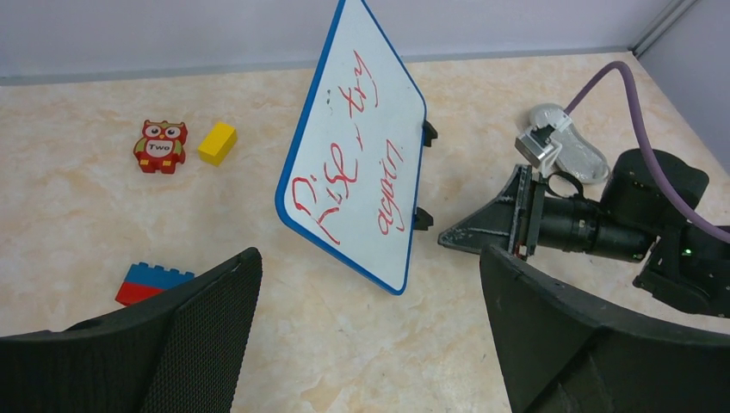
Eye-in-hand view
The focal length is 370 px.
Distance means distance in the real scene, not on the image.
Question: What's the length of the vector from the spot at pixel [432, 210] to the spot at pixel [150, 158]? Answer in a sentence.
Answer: Going straight from the spot at pixel [432, 210] to the spot at pixel [150, 158] covers 36.2 cm.

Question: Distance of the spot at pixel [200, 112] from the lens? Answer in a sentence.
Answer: The spot at pixel [200, 112] appears at a camera distance of 51.3 cm.

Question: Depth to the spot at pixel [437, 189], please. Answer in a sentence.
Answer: Relative to the camera, the spot at pixel [437, 189] sits at a depth of 52.8 cm.

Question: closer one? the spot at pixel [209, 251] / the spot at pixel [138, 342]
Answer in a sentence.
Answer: Of the spot at pixel [209, 251] and the spot at pixel [138, 342], nearest the camera position is the spot at pixel [138, 342].

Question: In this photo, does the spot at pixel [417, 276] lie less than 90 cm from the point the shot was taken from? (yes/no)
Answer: yes

